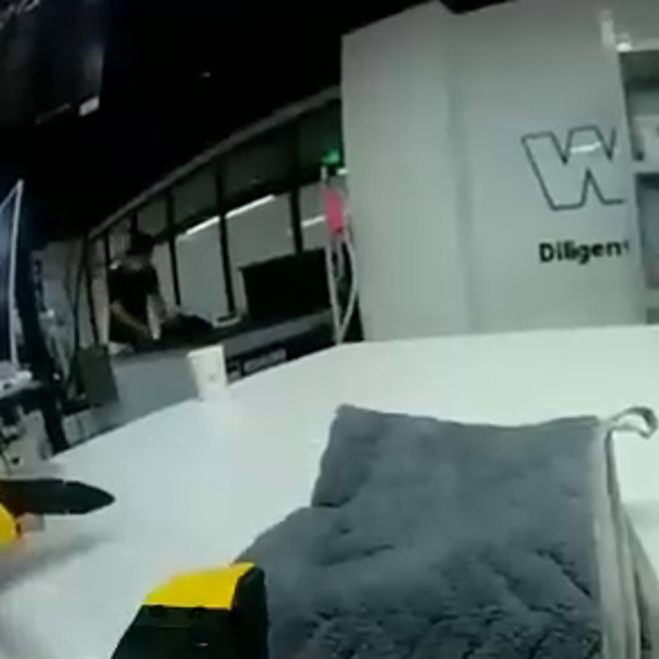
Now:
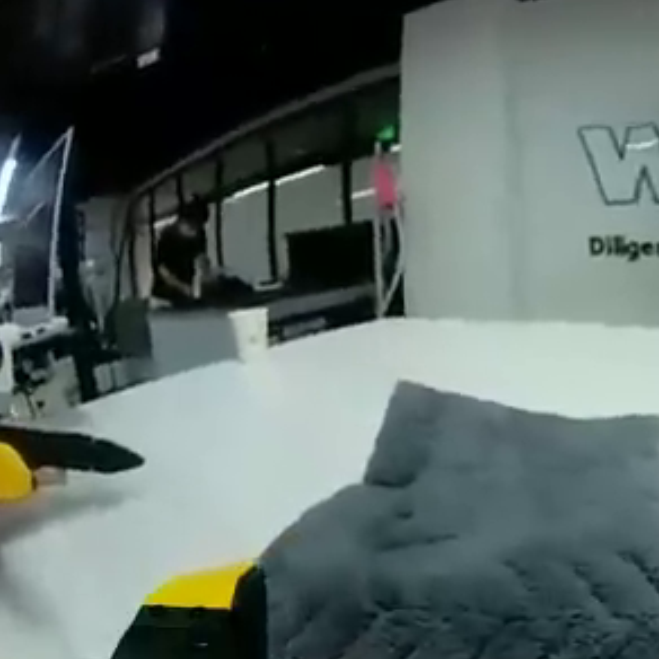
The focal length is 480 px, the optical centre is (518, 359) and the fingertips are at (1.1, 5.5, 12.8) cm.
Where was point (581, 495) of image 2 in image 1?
[507, 498]
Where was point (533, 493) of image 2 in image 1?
[464, 500]
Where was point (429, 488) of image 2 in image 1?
[369, 504]
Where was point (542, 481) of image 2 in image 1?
[473, 488]
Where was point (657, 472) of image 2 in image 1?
[581, 470]
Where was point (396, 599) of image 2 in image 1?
[335, 608]
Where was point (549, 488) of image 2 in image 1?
[479, 494]
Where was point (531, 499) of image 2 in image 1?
[462, 506]
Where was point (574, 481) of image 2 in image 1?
[502, 486]
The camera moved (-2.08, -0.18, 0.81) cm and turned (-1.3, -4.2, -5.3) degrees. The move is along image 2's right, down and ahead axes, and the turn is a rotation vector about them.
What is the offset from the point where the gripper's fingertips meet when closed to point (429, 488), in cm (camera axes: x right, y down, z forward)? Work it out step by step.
In image 1: (369, 504)
Lens distortion: too large to triangulate
Estimated depth ≈ 20.2 cm
Right of the camera ≈ -3.9 cm
Down from the camera ≈ 5.7 cm
Offset = (right, down, depth) - fingertips = (-3.9, 5.7, 20.2) - (1.1, 5.5, 12.8) = (-5.0, 0.2, 7.4) cm
Would the fingertips close on that exact spot? no
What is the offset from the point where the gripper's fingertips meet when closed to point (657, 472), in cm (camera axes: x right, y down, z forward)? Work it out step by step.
In image 1: (581, 470)
Lens distortion: too large to triangulate
Estimated depth ≈ 18.4 cm
Right of the camera ≈ 5.6 cm
Down from the camera ≈ 4.6 cm
Offset = (right, down, depth) - fingertips = (5.6, 4.6, 18.4) - (1.1, 5.5, 12.8) = (4.5, -0.9, 5.6) cm
Would the fingertips close on that exact spot? no
